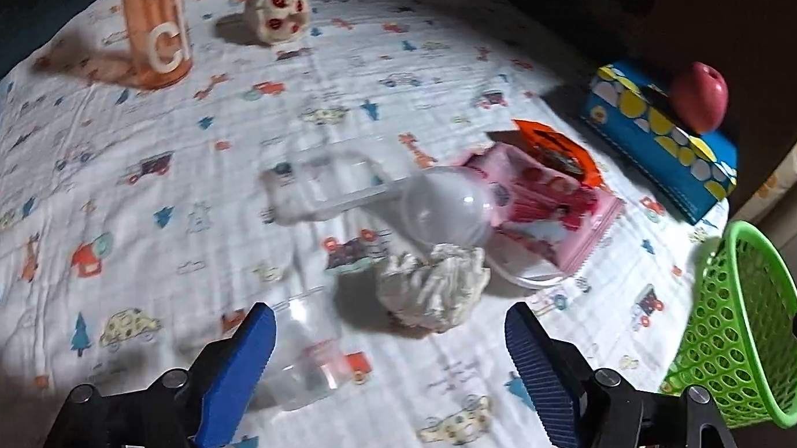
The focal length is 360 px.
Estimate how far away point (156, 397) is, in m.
0.061
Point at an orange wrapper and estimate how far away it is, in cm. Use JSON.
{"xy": [556, 150], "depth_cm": 31.5}
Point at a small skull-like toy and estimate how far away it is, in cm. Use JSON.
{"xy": [278, 12], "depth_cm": 36.2}
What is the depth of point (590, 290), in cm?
25.2
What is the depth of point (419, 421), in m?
0.182
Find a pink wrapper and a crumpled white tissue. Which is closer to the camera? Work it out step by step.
Pink wrapper: pixel (553, 207), depth ≈ 22.7 cm
Crumpled white tissue: pixel (434, 286), depth ≈ 18.7 cm
Comparison: 18.7 < 22.7
Answer: crumpled white tissue
